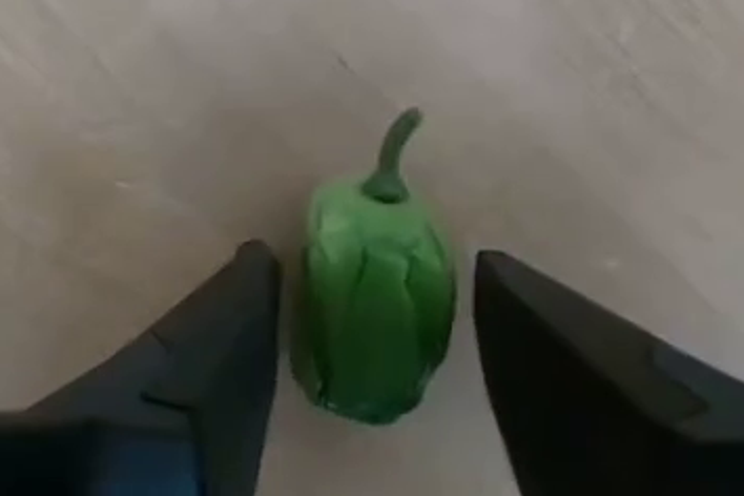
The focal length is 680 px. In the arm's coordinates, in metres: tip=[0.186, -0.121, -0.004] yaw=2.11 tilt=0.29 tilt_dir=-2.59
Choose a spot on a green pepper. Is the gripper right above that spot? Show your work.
Green pepper: pixel (375, 310)
Where the gripper would land: (388, 271)
Gap right in the picture: about -0.004 m
Gap up in the picture: about -0.002 m
Picture right, in the arm's axes = (cos(yaw), sin(yaw)) = (cos(2.11), sin(2.11)) = (-0.513, 0.858)
Picture up, in the arm's axes = (-sin(yaw), cos(yaw)) = (-0.858, -0.513)
Move = gap right * picture right + gap up * picture up = -0.004 * (-0.513, 0.858) + (-0.002) * (-0.858, -0.513) = (0.004, -0.002) m
New position = tip + move = (0.186, -0.121) + (0.004, -0.002) = (0.190, -0.123) m
Length of the move = sqrt(0.004^2 + (-0.002)^2) = 0.004 m
Lined up (within 0.02 m)? 0.004 < 0.02, so yes
